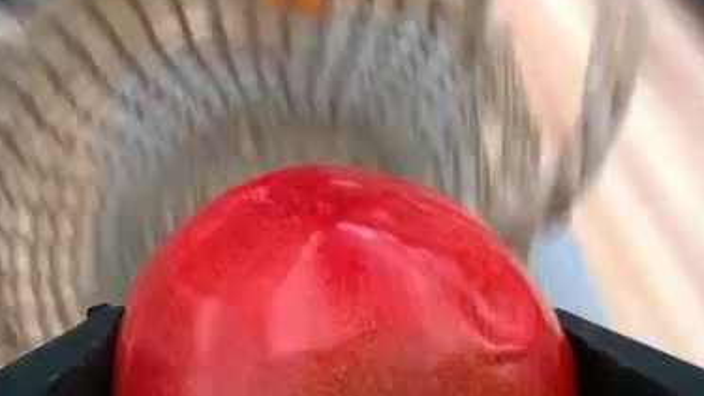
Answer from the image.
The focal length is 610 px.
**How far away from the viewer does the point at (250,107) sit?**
Roughly 51.9 cm from the viewpoint.

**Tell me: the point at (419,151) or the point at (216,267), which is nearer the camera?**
Closer: the point at (216,267)

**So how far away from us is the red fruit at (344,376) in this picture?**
Close to 7.4 cm.

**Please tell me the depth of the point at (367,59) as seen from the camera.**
46.4 cm.

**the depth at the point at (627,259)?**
Somewhere near 47.0 cm.

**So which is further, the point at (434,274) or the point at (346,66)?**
That's the point at (346,66).

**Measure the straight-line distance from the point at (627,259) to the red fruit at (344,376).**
Looks like 44.5 cm.

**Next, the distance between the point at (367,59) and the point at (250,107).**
I'd say 11.5 cm.

